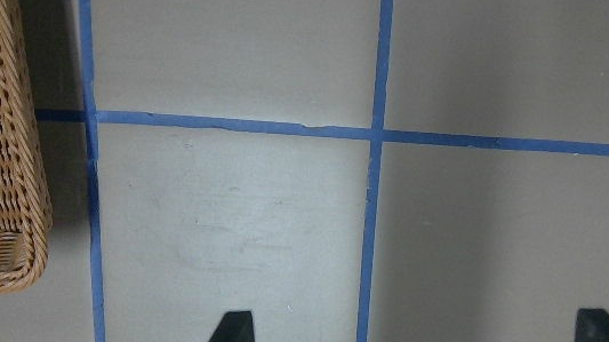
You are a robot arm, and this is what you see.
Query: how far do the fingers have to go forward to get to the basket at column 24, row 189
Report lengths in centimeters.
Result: ~24.1 centimeters.
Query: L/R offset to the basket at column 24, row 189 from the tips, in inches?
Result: Left: 11.1 inches.
